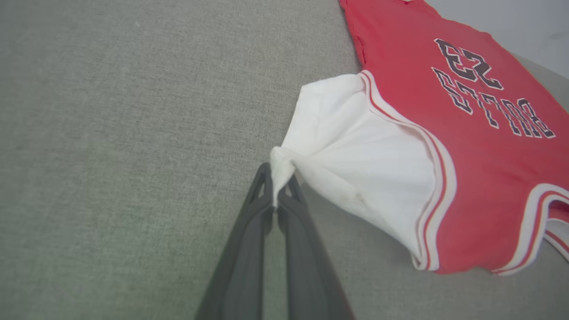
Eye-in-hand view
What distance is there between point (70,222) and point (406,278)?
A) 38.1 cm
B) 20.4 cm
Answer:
B
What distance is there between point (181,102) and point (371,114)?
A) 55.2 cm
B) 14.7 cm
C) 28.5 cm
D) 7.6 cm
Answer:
B
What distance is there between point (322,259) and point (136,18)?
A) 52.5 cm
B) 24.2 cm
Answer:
B
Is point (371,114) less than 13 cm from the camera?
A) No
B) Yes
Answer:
A
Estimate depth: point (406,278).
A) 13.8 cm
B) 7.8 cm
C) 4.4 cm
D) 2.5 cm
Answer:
A
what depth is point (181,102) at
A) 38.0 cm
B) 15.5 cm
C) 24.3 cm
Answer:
B
